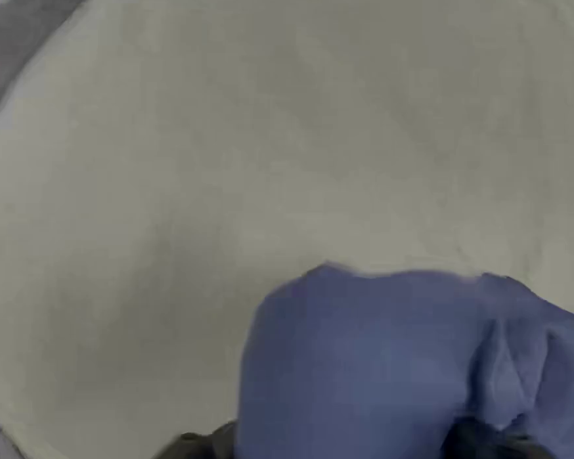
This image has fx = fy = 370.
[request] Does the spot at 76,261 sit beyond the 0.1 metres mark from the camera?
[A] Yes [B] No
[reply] A
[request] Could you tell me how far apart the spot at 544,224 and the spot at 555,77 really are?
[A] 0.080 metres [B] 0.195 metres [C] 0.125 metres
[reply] C
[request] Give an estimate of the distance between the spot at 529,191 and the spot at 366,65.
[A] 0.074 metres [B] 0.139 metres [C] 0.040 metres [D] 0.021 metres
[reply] B
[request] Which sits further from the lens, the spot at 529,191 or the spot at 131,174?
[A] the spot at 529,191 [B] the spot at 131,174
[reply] B
